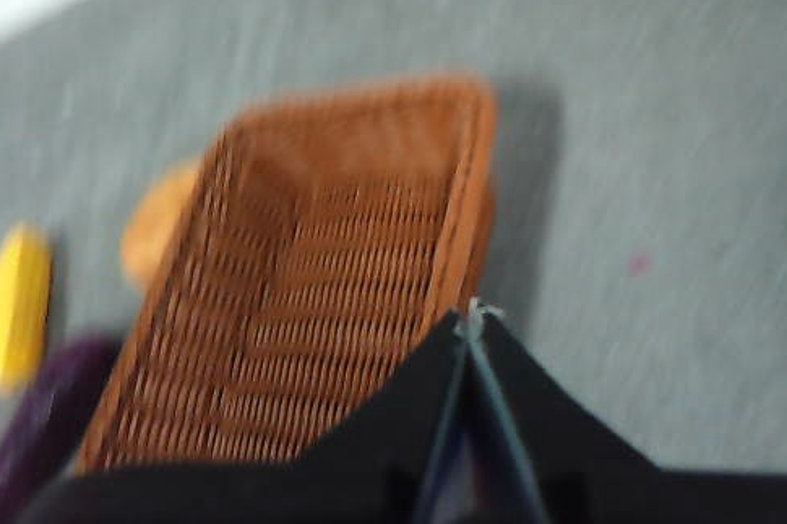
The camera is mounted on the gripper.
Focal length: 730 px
How far should the hand move laterally to line up with the basket at pixel x=336, y=268, in meters? Answer: That's 0.076 m left.
